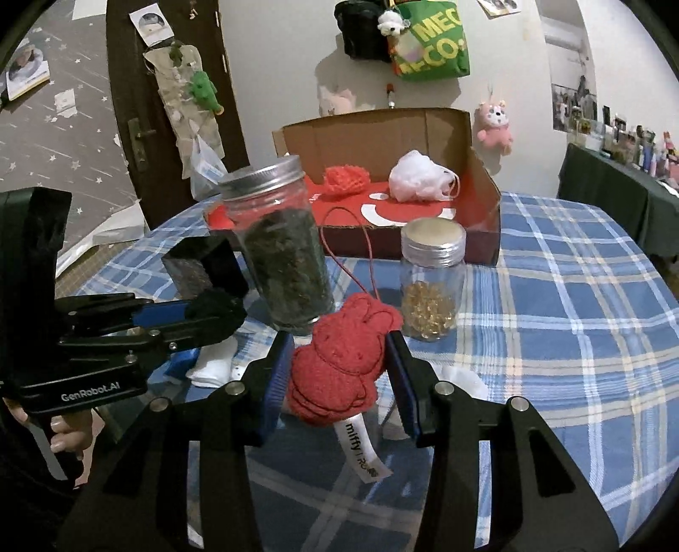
position of the red rabbit plush wrt camera, x right, y down, z forward, units m?
=> [0.001, 0.039, 0.105]
Can you work out the 3D position of the pom-pom relative to the camera? Please use x right, y down, z forward and give the numbers in m.
=> [-0.079, 0.022, 0.157]
Give the white puff's coordinates in the camera frame, in m, with axes x right, y down, z forward.
=> [0.116, -0.135, 0.345]
